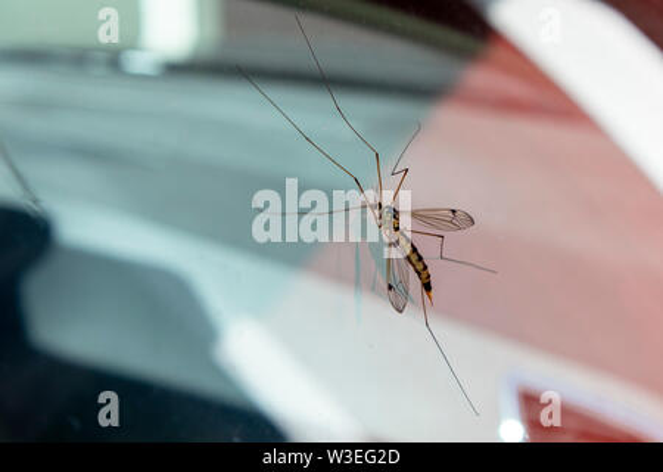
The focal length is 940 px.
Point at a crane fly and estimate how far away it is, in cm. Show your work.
Location: (391, 216)
Opposite edges: (296, 15), (476, 413)
Size in the image = sqrt((476 - 296)**2 + (413 - 15)**2) = 437 px
Physical size ~ 6.9 cm
Depth = focal length * physical size / size in the image = 940 * 6.9 / 437 = 14.8 cm
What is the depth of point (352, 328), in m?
0.15
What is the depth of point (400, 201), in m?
0.15
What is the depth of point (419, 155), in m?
0.16
